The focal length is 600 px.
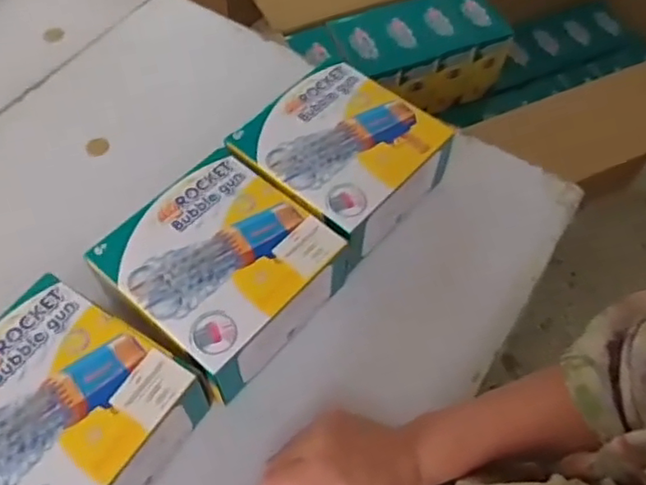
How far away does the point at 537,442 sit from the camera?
0.43m

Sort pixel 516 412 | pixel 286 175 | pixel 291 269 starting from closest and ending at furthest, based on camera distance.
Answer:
pixel 516 412
pixel 291 269
pixel 286 175

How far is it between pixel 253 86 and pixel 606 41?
39.23 inches

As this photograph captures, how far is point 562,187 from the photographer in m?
0.64

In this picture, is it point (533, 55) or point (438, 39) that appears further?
point (533, 55)

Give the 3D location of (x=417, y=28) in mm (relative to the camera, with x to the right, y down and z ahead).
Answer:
(180, -405, 1140)

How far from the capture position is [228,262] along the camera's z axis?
50.8 cm

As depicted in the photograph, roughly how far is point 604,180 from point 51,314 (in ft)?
4.76

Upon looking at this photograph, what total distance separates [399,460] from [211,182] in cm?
28.8

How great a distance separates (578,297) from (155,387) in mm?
1154

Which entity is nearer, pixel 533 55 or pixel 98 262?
pixel 98 262

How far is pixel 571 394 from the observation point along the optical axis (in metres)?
0.42

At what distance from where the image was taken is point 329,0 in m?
1.14

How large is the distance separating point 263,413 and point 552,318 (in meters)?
0.95

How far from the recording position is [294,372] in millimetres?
589

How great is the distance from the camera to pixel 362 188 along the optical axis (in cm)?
54.8

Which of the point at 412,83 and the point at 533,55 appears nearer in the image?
the point at 412,83

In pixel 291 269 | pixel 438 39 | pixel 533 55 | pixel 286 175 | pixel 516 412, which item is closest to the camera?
pixel 516 412

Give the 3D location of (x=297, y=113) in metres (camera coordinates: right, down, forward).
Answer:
(-0.026, -0.129, 0.598)

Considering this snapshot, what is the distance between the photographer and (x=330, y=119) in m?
0.59

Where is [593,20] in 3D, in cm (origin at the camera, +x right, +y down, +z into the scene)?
(63.0, -51.7, 140.2)

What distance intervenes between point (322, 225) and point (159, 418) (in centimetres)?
20.6

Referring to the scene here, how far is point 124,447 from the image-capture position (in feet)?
1.41
